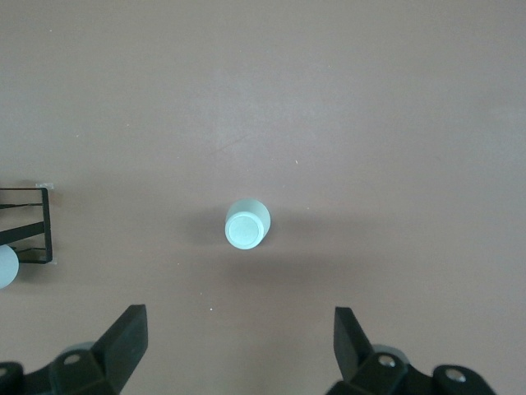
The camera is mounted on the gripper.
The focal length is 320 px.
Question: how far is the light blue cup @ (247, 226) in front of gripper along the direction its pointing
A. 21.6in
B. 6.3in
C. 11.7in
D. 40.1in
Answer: C

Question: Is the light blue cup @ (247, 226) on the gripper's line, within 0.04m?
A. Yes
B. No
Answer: A

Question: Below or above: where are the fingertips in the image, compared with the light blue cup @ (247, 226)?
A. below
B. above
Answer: A

